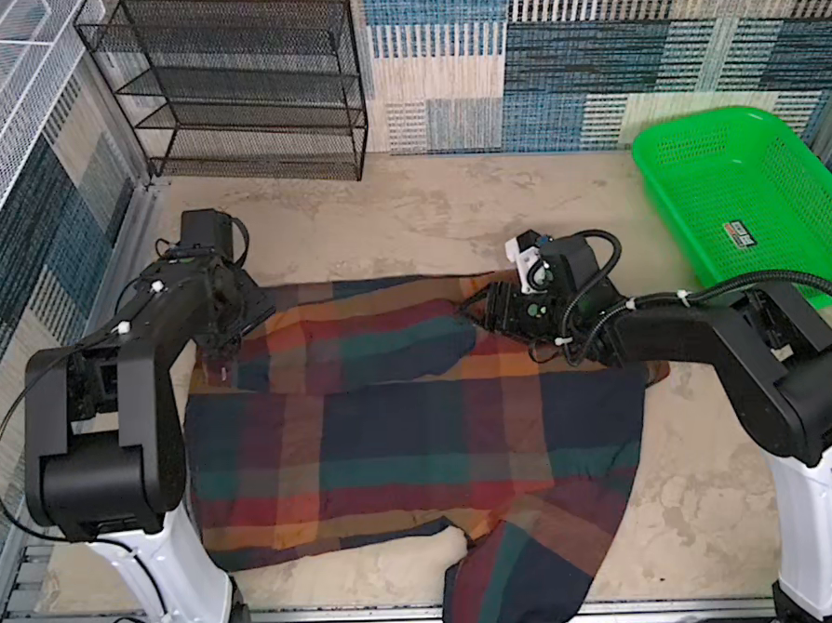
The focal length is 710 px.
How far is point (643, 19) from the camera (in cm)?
108.1
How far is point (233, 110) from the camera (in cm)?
118.3
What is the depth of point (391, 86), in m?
1.168
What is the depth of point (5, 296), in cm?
89.0
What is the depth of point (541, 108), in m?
1.210
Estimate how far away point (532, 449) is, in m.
0.903
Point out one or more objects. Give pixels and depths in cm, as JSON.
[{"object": "black wire mesh shelf", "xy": [216, 71], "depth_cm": 112.8}]
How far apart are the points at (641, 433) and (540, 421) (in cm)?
13.0
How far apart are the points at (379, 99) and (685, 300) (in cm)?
68.4
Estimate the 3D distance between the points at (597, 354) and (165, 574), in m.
0.472
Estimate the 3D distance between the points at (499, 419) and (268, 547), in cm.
31.7
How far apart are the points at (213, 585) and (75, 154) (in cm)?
69.8
